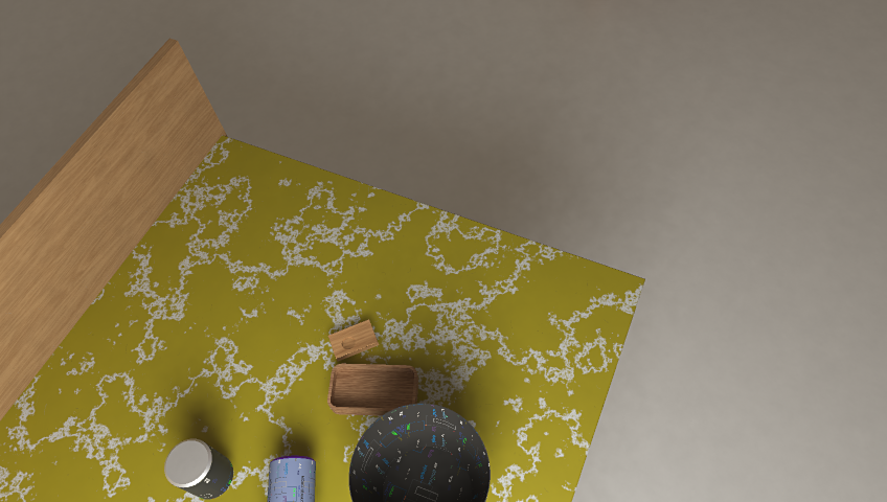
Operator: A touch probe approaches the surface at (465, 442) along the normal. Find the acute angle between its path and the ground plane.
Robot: ~12 deg
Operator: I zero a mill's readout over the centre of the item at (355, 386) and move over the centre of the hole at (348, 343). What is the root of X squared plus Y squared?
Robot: ~10.3 centimetres
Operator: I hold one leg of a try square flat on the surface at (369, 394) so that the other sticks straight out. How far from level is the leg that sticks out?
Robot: ~90 deg
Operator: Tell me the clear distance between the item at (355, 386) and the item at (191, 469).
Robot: ~18.7 centimetres
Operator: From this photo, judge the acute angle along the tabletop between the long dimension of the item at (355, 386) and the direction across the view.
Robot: ~3 deg
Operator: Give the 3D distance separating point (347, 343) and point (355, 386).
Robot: ~8.4 centimetres
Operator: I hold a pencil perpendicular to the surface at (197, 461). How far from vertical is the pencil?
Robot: ~0 deg
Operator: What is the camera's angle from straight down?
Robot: ~31 deg
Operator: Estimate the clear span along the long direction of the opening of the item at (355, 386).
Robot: ~14.3 centimetres
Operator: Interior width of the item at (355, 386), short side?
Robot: ~7.3 centimetres
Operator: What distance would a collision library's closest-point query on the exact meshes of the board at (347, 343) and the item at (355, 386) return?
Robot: ~1.8 centimetres
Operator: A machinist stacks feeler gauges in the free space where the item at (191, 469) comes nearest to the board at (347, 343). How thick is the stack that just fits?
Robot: ~24.5 centimetres
